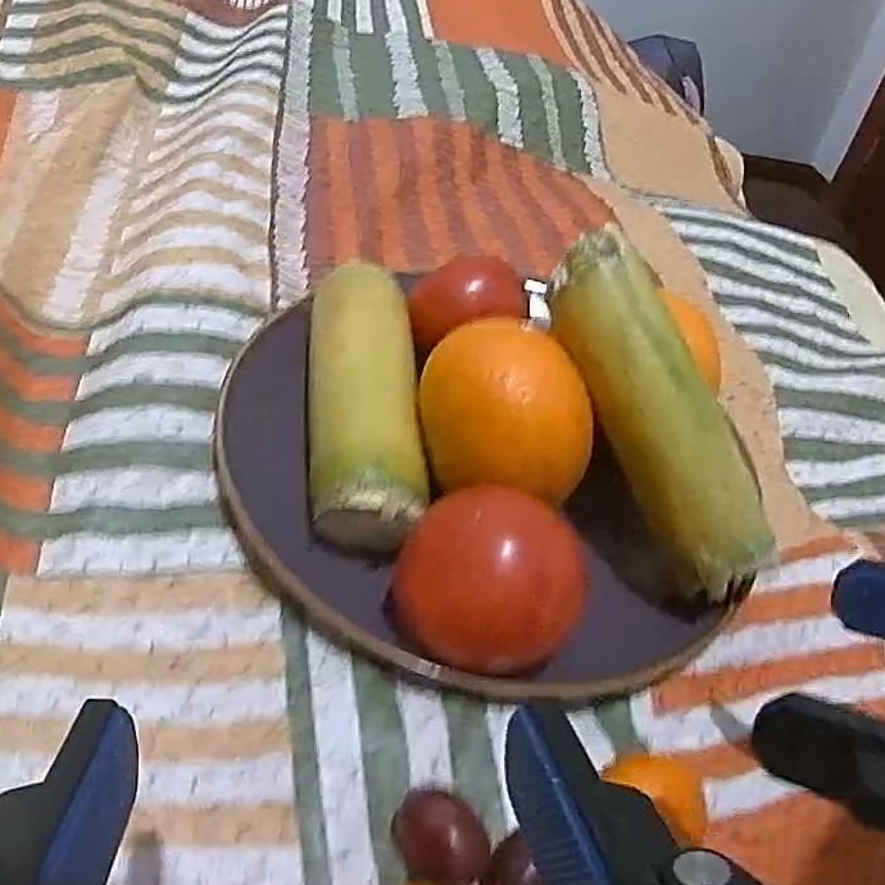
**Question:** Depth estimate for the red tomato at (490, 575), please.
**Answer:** The estimated depth of the red tomato at (490, 575) from the camera is 19.0 cm.

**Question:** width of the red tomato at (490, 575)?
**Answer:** A grasp on the red tomato at (490, 575) requires a jaw opening of about 4.9 cm.

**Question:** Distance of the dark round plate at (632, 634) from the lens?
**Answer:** The dark round plate at (632, 634) is at a depth of 22.1 cm.

